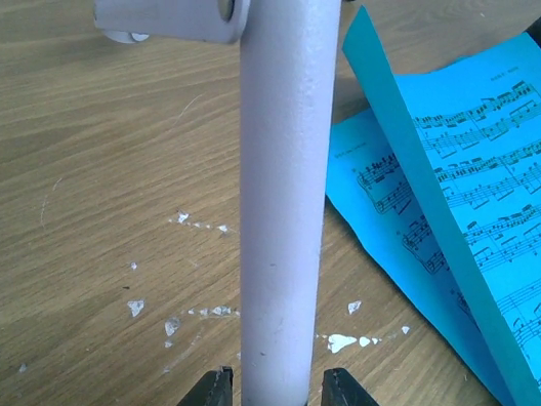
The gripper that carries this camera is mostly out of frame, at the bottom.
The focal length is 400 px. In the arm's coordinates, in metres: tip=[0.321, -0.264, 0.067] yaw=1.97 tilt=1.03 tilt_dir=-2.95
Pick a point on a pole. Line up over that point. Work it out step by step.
Pole: at (288, 51)
Where the gripper would land: (277, 394)
Offset right in the picture ~ -0.018 m, after correcting for the viewing angle (in raw pixels, the point is right of the landing spot)
Offset up in the picture ~ 0.035 m
Picture right, in the arm's axes = (cos(yaw), sin(yaw)) = (cos(1.97), sin(1.97)) = (-0.389, 0.921)
Picture up, in the arm's axes = (-sin(yaw), cos(yaw)) = (-0.921, -0.389)
Move = offset right * picture right + offset up * picture up = -0.018 * (-0.389, 0.921) + 0.035 * (-0.921, -0.389) = (-0.025, -0.030) m
Target = tip + move = (0.321, -0.264) + (-0.025, -0.030) = (0.296, -0.294) m
Distance to move = sqrt((-0.025)**2 + (-0.030)**2) = 0.039 m
Lined up before the move (within 0.02 m)? 0.039 >= 0.02, so no
